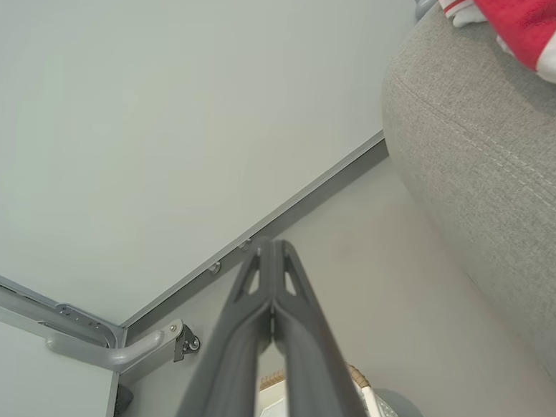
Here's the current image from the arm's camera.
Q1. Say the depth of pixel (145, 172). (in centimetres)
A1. 65.1 cm

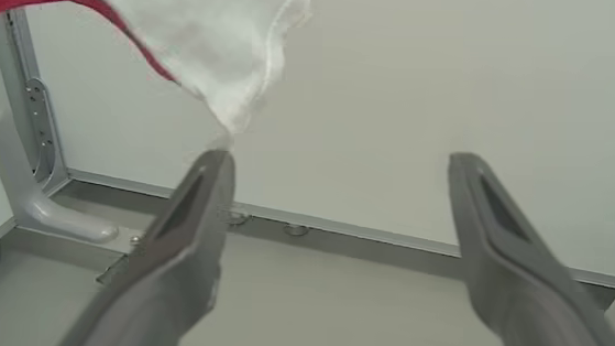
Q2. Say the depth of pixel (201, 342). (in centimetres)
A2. 72.0 cm

